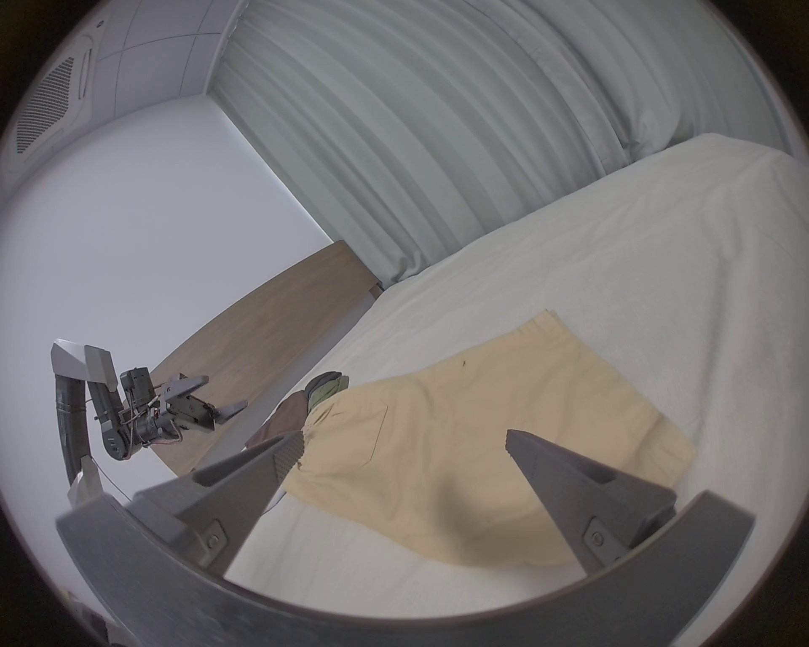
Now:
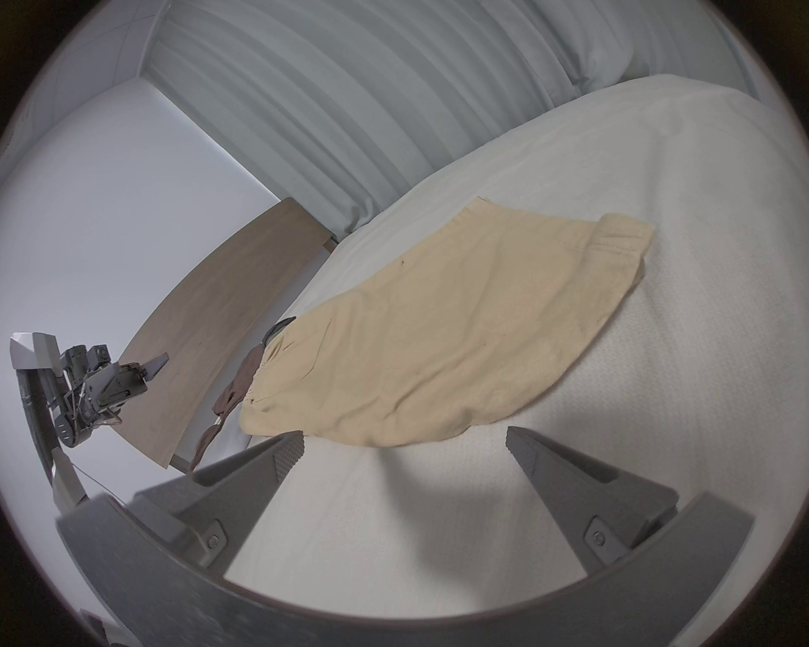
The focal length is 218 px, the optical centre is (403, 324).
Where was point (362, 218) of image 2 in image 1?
[409, 270]
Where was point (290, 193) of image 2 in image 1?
[343, 236]
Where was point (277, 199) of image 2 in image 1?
[330, 239]
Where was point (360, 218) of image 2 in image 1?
[407, 269]
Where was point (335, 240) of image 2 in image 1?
[381, 287]
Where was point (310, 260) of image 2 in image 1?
[355, 304]
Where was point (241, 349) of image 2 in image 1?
[277, 383]
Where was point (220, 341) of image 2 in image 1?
[259, 372]
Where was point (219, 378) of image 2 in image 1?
[251, 407]
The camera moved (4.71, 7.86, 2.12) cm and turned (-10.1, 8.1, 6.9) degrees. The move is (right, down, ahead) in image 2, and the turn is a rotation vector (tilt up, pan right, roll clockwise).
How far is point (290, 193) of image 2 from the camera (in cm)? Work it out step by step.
Same point in image 1: (343, 236)
Lens distortion: too large to triangulate
Estimated depth: about 110.3 cm
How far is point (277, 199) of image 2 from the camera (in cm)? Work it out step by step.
Same point in image 1: (330, 239)
Lens distortion: too large to triangulate
Estimated depth: about 117.5 cm
